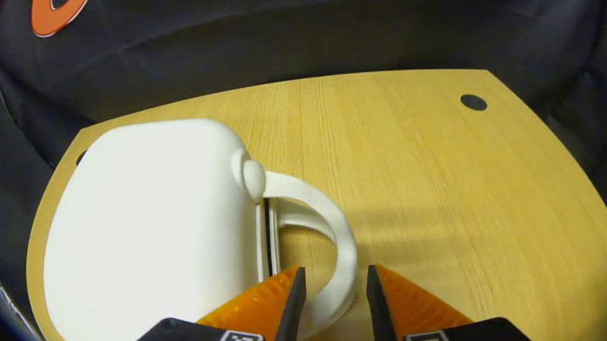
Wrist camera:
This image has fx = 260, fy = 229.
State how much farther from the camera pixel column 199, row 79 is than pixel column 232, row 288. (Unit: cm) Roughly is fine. 35 centimetres
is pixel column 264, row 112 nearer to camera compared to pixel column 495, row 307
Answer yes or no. No
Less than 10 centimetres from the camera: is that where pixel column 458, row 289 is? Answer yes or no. No
